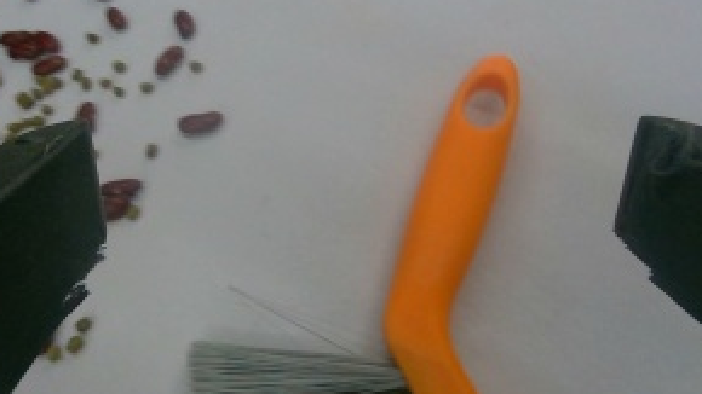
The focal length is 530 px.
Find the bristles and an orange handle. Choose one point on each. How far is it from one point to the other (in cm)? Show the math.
Bristles: at (306, 387), depth ≈ 15.4 cm
Orange handle: at (451, 213), depth ≈ 16.7 cm
Offset across the image ≈ 6.7 cm
Depth offset = 16.7 - 15.4 = 1.3 cm
Total distance = √(offset across the image² + depth offset²) = √(6.7² + 1.3²) = 6.8 cm
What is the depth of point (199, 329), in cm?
16.9
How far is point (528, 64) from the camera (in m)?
0.215
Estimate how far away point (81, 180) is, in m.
0.081
